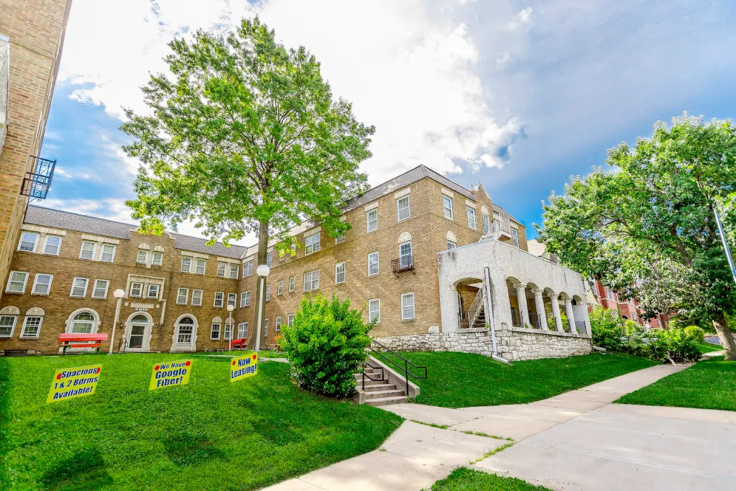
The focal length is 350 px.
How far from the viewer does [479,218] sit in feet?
79.5

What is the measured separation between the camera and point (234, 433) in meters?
5.99

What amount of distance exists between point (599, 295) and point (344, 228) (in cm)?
3492

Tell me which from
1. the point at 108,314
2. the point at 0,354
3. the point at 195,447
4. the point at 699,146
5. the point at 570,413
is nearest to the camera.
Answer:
the point at 195,447

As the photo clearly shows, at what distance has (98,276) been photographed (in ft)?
90.3

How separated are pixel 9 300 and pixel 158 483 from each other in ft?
96.7

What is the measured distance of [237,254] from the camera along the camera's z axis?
37.0 m

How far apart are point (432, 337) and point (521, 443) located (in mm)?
12681

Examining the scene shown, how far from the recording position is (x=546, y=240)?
980 inches

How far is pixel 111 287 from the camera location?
27797 millimetres

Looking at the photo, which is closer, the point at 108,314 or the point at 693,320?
the point at 693,320

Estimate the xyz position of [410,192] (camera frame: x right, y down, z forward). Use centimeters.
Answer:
(263, -327, 2147)

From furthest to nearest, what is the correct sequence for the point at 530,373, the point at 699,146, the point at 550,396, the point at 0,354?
the point at 0,354 > the point at 699,146 > the point at 530,373 > the point at 550,396

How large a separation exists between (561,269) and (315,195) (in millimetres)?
16187

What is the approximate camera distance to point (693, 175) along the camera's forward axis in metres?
18.8

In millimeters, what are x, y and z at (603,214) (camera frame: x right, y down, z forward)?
(14794, -1942, 21969)

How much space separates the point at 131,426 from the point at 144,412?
65 cm

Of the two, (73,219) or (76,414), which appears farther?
(73,219)

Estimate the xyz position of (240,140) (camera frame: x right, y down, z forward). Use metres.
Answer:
(-7.46, -6.14, 20.45)

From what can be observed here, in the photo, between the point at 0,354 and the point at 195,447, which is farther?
the point at 0,354

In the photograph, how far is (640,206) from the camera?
19.4 meters

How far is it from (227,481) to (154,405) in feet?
10.9

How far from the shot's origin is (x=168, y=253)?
3122cm
